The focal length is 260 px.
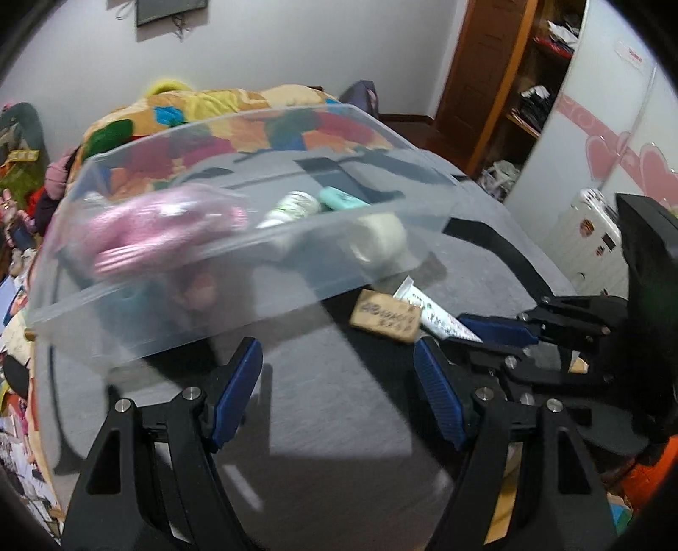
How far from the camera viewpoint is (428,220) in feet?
0.483

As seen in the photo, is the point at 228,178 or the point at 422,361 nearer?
the point at 422,361

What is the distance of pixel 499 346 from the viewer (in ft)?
0.398

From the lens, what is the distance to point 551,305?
0.131 metres

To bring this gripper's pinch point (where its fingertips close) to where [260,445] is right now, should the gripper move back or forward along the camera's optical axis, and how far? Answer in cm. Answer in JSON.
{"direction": "back", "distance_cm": 2.2}

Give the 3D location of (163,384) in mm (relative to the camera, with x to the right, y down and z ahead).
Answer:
(-103, 65, 117)

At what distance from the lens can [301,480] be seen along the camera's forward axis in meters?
0.100

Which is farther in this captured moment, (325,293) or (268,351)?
(325,293)

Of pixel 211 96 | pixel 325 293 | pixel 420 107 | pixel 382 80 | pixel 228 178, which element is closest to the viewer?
pixel 325 293

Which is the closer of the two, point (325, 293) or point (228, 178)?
point (325, 293)

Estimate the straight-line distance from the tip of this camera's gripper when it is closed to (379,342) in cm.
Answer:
3.5

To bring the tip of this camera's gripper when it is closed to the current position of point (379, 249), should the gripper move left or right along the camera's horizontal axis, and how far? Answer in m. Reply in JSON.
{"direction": "right", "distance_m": 0.024}

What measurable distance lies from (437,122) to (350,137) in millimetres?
2393

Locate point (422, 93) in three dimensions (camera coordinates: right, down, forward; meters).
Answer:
(0.744, -1.617, 1.837)

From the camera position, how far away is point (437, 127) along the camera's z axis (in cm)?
205.5

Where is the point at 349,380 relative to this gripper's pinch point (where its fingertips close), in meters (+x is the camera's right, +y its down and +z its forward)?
(0.006, 0.025, 0.007)

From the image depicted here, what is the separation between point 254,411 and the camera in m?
0.120

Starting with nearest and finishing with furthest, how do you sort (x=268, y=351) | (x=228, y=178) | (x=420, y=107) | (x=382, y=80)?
1. (x=268, y=351)
2. (x=228, y=178)
3. (x=382, y=80)
4. (x=420, y=107)

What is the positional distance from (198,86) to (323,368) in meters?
1.683

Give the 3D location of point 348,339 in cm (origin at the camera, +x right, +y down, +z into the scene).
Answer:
(0.6, 3.9, 15.4)

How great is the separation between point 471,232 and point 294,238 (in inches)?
7.68

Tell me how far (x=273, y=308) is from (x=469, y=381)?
11.1cm

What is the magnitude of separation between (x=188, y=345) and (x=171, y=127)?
66.3cm

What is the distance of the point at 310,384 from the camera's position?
0.438ft

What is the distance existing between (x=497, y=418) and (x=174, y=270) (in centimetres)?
12.1

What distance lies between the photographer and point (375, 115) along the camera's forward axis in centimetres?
150.6

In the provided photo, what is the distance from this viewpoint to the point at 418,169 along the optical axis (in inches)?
6.76
